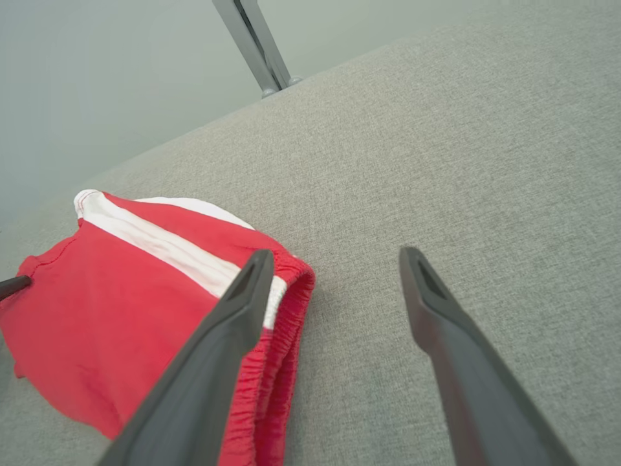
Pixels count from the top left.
- If you stretched a string from point (x=374, y=243) straight to point (x=467, y=98), how long would it be?
A) 313 mm
B) 153 mm
- B
- Compute the depth of point (x=339, y=32) in camera coordinates.
A) 674 mm
B) 976 mm
C) 465 mm
- A
- Which is nearer to us in this shot, point (x=554, y=242) or point (x=163, y=283)?
A) point (x=554, y=242)
B) point (x=163, y=283)
- A
- Could you check which is nearer to the camera, point (x=266, y=26) or point (x=488, y=92)?
A) point (x=266, y=26)
B) point (x=488, y=92)
- B
- Quick sanity check: point (x=467, y=98) more than 400 mm out from the camera?
A) Yes
B) No
- B
